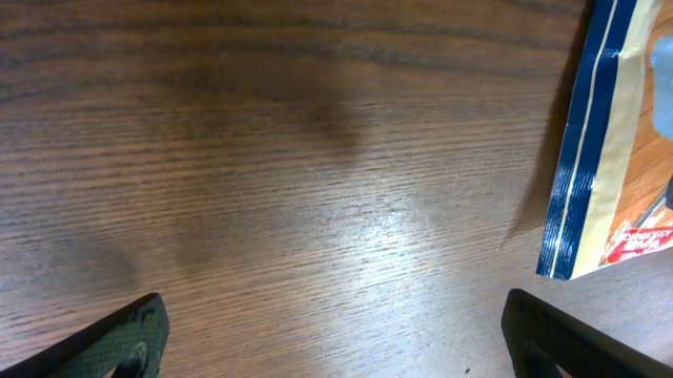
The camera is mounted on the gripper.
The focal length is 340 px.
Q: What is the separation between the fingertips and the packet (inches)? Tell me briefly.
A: Looks like 5.9 inches.
